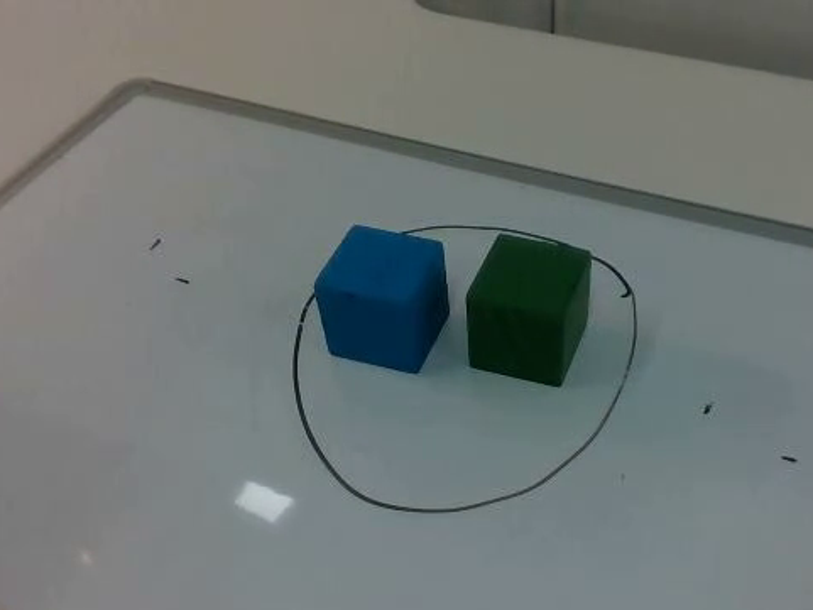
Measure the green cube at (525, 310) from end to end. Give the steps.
Physical size ≈ 6.7 cm
Opposite edges: (511, 376), (541, 243)
Apparent size = √((541 - 511)² + (376 - 243)²) = 136 px
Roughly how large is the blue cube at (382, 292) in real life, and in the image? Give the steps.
Physical size ≈ 6.6 cm
Opposite edges: (367, 363), (396, 234)
Apparent size = √((396 - 367)² + (363 - 234)²) = 132 px
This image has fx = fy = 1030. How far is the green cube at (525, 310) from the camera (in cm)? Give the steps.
Distance = focal length · physical size / apparent size = 1030 · 6.7 / 136 = 50.7 cm
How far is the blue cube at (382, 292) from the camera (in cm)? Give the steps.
Distance = focal length · physical size / apparent size = 1030 · 6.6 / 132 = 51.5 cm
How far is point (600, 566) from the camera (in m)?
0.441
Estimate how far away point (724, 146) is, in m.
0.648
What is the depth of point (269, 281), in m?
0.576
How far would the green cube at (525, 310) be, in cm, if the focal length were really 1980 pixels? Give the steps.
Distance = focal length · physical size / apparent size = 1980 · 6.7 / 136 = 97.5 cm
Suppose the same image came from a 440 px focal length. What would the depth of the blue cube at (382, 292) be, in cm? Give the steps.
Distance = focal length · physical size / apparent size = 440 · 6.6 / 132 = 22.0 cm
